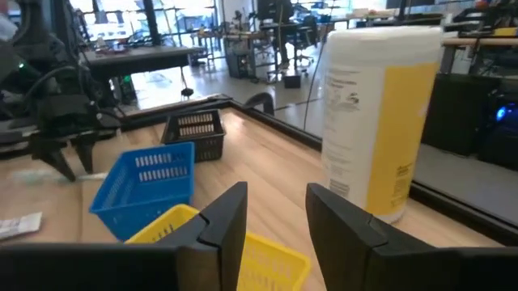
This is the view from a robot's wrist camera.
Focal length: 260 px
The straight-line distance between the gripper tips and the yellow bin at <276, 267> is one hundred forty-eight millimetres.
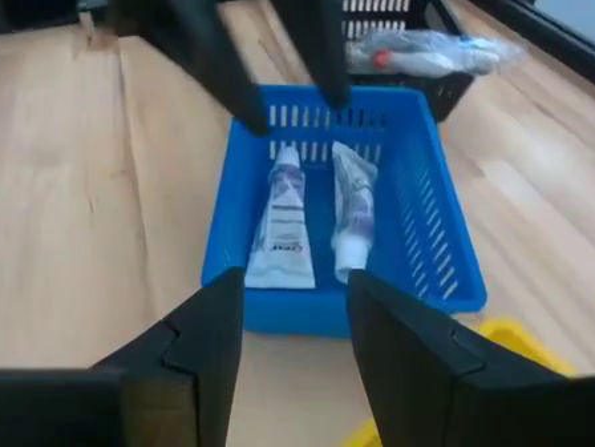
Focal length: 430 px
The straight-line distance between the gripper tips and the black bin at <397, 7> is three hundred seventy-seven millimetres.
